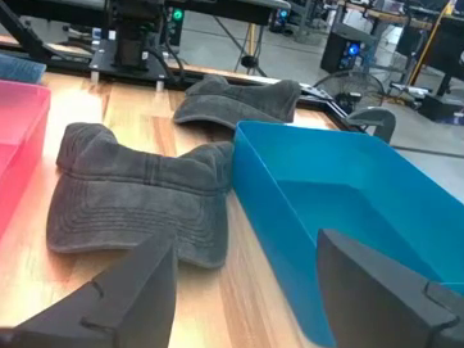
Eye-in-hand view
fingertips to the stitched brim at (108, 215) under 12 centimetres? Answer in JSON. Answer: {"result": false}
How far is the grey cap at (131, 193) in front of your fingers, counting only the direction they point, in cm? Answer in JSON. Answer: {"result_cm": 19.9}
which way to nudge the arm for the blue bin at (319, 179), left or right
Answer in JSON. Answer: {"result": "right"}
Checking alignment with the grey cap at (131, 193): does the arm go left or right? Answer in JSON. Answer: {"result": "left"}
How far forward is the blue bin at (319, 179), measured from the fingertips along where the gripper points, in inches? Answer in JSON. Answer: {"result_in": 15.2}
